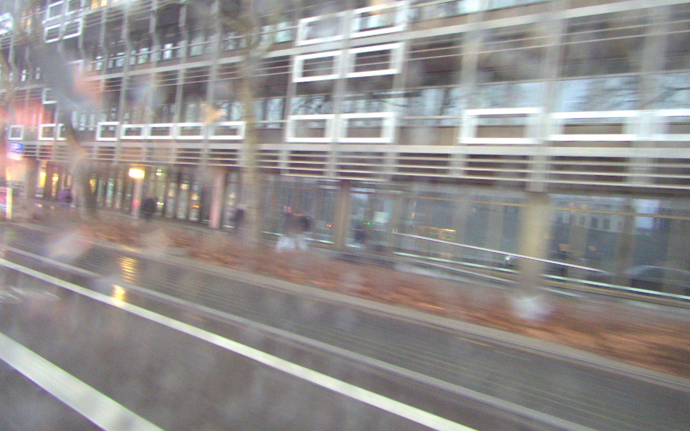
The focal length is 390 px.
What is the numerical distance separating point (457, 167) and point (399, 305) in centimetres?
688

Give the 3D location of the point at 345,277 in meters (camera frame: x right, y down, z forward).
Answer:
(0.02, 1.38, 8.92)

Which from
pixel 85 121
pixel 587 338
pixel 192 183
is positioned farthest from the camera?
pixel 85 121

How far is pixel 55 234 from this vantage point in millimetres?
13094

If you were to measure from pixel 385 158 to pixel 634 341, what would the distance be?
9834 mm

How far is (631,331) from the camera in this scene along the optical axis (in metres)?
6.23

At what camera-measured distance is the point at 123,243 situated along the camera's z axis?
12479mm

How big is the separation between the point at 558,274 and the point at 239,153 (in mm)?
14092

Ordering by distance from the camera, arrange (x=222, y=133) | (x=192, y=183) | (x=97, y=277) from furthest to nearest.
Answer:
1. (x=192, y=183)
2. (x=222, y=133)
3. (x=97, y=277)

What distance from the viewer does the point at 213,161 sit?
20.5 meters

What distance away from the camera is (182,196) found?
1059 inches

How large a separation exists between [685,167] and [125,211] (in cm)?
3175

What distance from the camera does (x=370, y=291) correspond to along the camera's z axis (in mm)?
7902

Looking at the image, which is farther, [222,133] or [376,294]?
[222,133]

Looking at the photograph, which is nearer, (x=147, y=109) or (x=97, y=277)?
(x=97, y=277)

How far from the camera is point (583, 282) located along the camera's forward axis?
12099 millimetres

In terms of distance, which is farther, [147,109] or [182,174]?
[182,174]

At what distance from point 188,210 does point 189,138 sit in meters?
7.39

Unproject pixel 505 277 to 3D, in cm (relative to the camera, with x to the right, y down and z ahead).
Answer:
(547, 206, 1303)

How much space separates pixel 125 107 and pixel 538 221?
74.8 feet

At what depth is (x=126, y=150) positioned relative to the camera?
898 inches

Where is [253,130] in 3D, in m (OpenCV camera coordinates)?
(-2.51, -2.24, 10.79)

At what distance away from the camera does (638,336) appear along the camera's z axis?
18.9ft
